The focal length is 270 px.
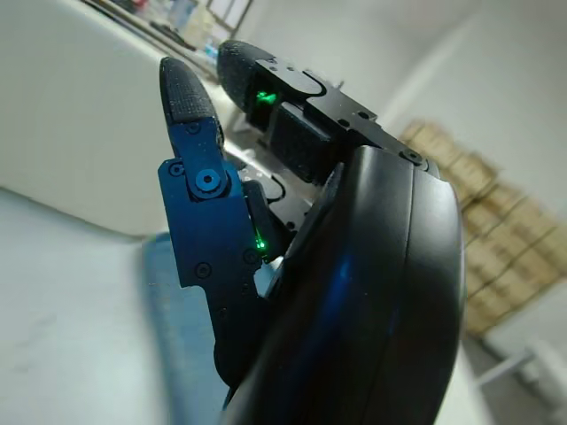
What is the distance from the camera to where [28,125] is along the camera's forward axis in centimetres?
19.8

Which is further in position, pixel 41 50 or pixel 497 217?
pixel 497 217

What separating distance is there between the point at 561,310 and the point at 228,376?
3825mm

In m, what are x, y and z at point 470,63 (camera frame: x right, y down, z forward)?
(2.025, -1.489, 2.699)

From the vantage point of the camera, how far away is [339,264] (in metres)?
0.051

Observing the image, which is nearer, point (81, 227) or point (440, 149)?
point (81, 227)

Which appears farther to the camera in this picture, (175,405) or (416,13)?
(416,13)

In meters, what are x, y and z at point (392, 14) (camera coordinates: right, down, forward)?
(1.327, -2.160, 2.942)

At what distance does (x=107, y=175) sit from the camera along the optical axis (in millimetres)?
230

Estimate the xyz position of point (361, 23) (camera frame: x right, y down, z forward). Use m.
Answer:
(1.020, -2.167, 3.106)

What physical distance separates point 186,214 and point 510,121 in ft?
11.487

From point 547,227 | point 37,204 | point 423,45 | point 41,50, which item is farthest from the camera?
point 423,45

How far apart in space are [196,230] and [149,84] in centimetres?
17.5

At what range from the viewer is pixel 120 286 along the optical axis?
0.706ft

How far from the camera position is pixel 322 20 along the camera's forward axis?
128.60 inches

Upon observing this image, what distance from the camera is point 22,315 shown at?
162 millimetres

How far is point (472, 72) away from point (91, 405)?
12.015 feet

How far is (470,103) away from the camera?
2734 millimetres

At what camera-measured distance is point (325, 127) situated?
0.087m

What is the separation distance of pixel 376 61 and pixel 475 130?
1.335 metres

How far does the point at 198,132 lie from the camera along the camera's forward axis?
0.078 m

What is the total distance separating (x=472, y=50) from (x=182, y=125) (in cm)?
367.0

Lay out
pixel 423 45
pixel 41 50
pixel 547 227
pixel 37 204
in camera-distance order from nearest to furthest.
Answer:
pixel 41 50 → pixel 37 204 → pixel 547 227 → pixel 423 45
